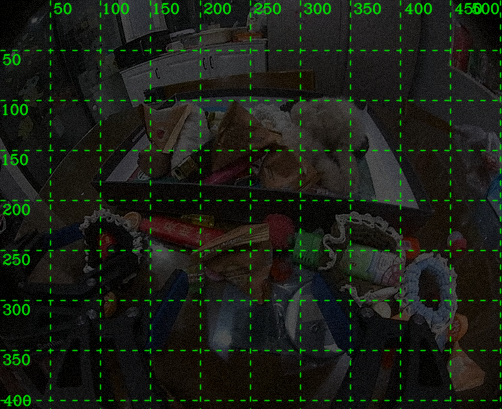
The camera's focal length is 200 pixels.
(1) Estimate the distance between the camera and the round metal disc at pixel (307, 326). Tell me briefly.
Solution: Close to 0.101 metres.
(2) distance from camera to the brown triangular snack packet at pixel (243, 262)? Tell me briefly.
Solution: Maybe 0.106 metres.
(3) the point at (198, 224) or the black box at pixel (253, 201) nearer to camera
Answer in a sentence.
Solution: The closer one is the black box at pixel (253, 201).
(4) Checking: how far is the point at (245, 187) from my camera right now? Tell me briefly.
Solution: Looks like 0.126 metres.
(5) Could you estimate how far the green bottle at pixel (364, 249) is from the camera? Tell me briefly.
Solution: Maybe 0.113 metres.
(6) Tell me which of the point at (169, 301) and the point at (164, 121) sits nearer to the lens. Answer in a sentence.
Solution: That's the point at (169, 301).
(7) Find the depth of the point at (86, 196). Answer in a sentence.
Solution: The point at (86, 196) sits about 0.207 metres away.
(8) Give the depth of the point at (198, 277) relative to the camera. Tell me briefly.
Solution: Roughly 0.127 metres from the viewpoint.
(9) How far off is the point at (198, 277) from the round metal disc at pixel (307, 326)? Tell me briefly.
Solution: Straight line: 0.080 metres.
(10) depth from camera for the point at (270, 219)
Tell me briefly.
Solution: Somewhere near 0.136 metres.
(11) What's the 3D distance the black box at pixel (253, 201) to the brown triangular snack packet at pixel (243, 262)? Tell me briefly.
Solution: Somewhere around 0.045 metres.
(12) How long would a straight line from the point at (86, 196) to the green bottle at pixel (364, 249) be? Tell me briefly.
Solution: Roughly 0.327 metres in a straight line.
